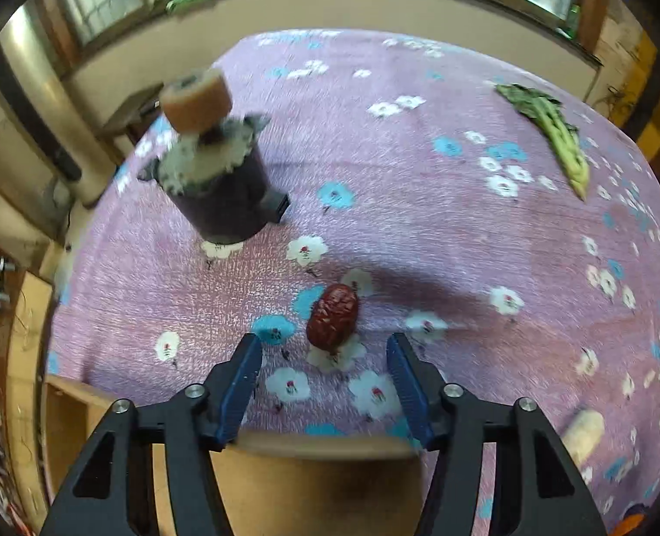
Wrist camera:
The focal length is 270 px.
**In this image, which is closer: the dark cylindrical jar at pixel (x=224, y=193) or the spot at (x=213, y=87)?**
spot at (x=213, y=87)

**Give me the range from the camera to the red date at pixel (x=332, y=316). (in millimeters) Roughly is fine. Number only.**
118

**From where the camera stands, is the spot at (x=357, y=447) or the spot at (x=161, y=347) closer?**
spot at (x=357, y=447)

